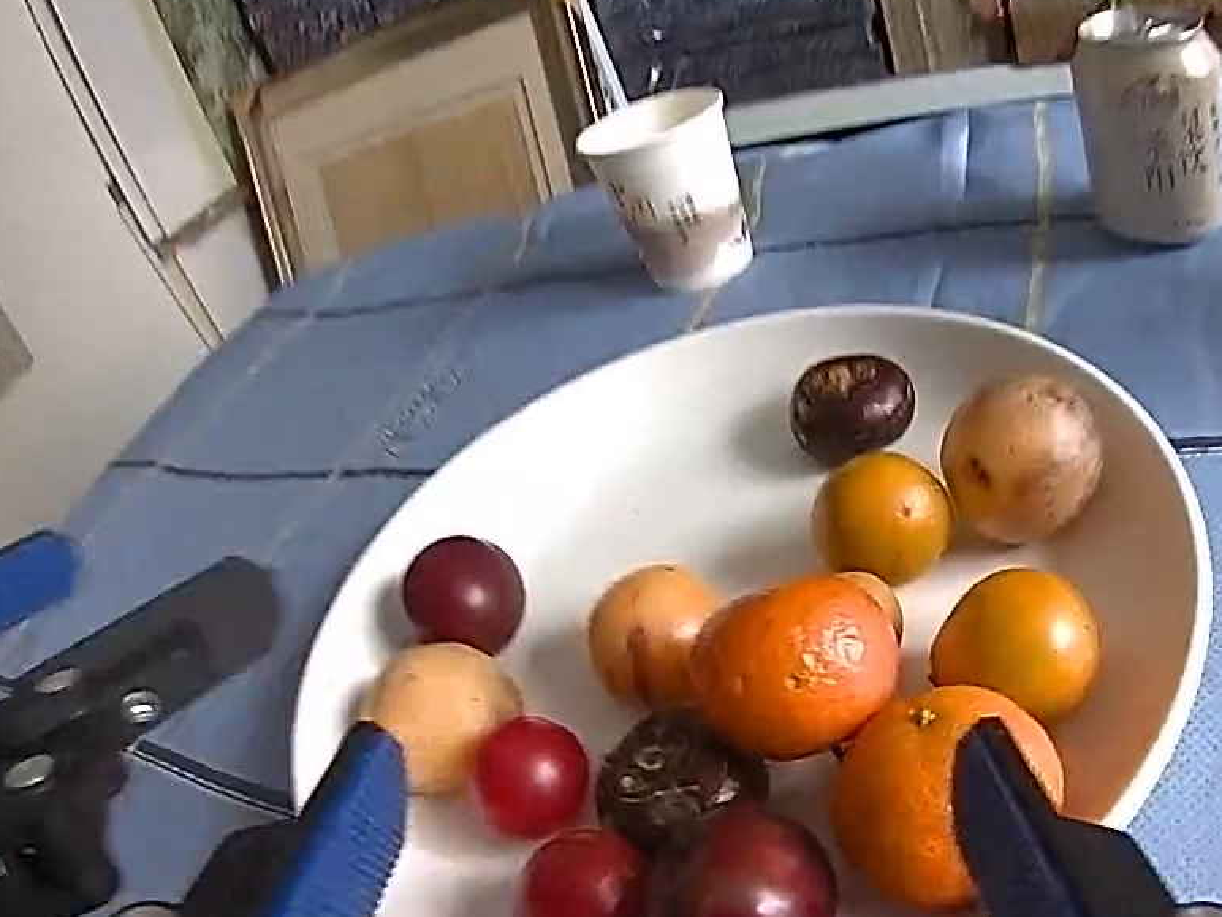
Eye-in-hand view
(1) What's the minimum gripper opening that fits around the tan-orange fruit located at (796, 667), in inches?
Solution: 1.8 inches
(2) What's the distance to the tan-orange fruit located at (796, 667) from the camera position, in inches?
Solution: 7.8 inches
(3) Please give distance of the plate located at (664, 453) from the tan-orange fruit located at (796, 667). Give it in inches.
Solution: 6.3 inches
